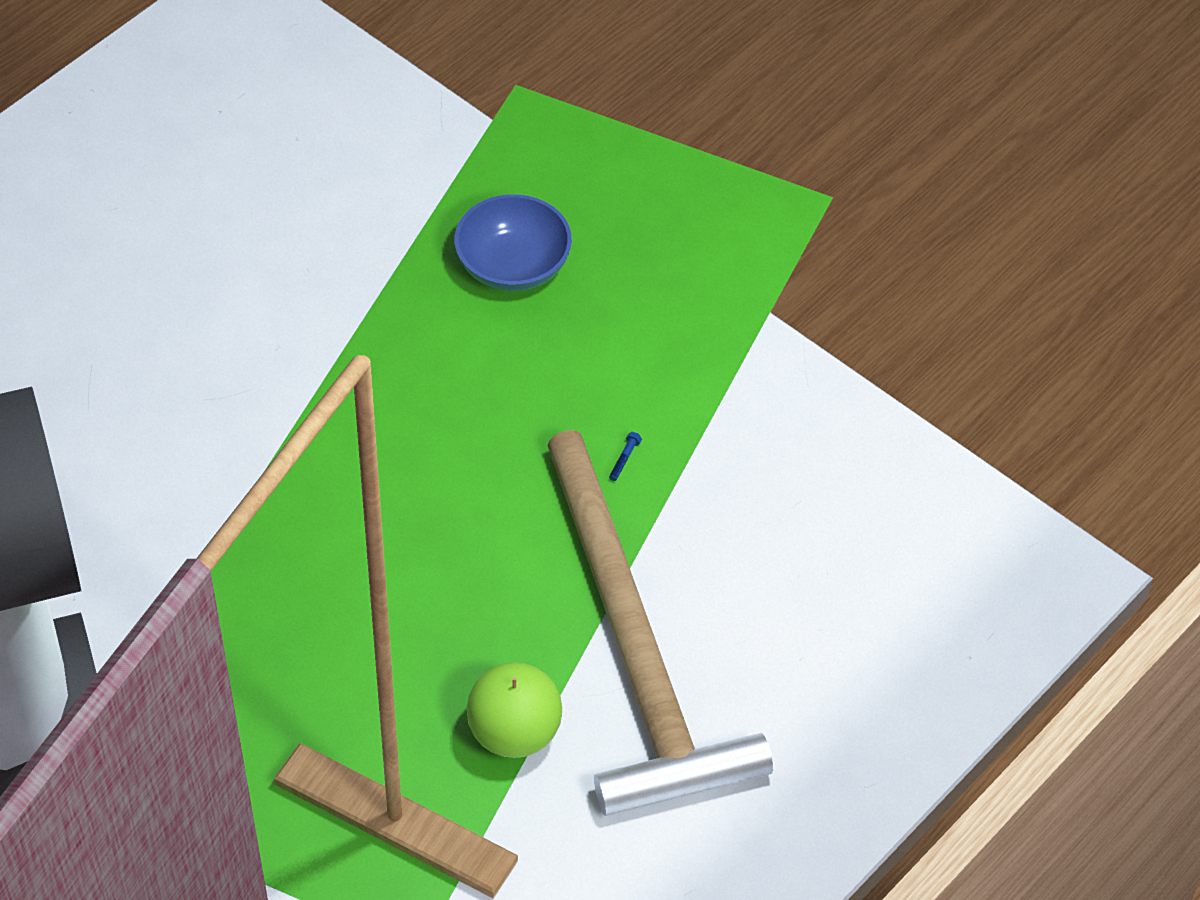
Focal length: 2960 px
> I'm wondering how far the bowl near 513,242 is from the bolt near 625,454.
21 cm.
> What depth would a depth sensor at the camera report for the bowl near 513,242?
213 cm.
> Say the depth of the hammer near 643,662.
189 cm.
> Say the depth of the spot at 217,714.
147 cm.
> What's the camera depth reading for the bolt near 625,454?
201 cm.
